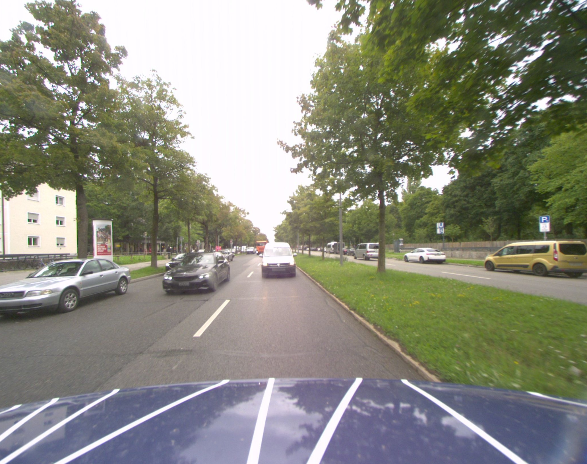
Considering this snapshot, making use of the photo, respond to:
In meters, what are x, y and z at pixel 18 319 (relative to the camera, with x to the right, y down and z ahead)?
(-7.35, 2.31, 6.15)

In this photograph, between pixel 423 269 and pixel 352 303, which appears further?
pixel 423 269

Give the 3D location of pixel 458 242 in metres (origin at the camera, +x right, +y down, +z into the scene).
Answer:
(29.81, 2.16, 50.19)

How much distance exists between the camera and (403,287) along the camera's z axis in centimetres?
845

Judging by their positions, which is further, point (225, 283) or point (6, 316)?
point (225, 283)

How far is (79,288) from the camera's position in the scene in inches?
266

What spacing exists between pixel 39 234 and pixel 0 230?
186 inches

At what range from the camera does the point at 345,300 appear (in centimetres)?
680

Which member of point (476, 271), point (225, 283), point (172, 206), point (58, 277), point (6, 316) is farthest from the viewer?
point (172, 206)

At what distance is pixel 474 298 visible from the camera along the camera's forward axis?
7111 millimetres

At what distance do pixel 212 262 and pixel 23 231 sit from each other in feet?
110

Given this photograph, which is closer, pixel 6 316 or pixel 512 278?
pixel 6 316

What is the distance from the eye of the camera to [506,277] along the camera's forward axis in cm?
1396

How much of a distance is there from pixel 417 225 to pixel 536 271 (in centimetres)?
5765

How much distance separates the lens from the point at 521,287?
10.5 meters

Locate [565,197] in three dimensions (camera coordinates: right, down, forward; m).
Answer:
(24.61, -3.02, 26.22)

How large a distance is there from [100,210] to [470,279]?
50.0 metres

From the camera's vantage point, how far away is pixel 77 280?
22.5ft

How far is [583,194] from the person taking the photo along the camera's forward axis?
92.0 feet

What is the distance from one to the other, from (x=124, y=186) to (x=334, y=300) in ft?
48.3

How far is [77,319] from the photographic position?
6.14 m

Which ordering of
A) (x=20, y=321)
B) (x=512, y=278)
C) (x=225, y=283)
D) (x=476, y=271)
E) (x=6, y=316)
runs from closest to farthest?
1. (x=6, y=316)
2. (x=20, y=321)
3. (x=225, y=283)
4. (x=512, y=278)
5. (x=476, y=271)

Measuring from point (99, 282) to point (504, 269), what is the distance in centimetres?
2036
